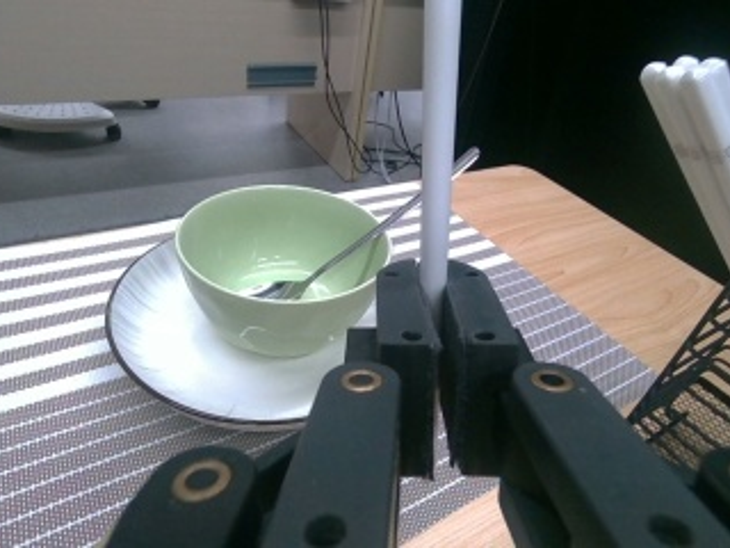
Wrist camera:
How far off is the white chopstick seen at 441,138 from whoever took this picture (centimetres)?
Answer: approx. 9.1 cm
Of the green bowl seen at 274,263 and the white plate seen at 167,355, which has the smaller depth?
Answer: the white plate
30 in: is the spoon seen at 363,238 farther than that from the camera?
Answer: no
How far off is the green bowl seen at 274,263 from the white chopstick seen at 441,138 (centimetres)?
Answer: approx. 25.8 cm
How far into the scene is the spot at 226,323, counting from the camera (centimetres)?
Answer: approx. 26.0 cm
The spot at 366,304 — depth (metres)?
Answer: approx. 0.274 m
